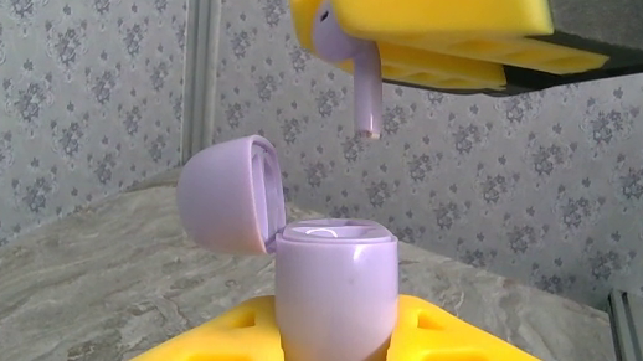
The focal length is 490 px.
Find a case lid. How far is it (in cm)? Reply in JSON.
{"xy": [230, 191], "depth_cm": 7.9}
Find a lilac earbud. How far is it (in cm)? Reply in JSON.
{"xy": [335, 47], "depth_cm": 10.4}
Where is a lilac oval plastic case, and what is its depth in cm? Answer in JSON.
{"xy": [335, 262], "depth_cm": 7.1}
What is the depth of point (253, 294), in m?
0.576
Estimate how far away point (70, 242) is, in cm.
61.6
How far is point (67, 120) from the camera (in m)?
0.667
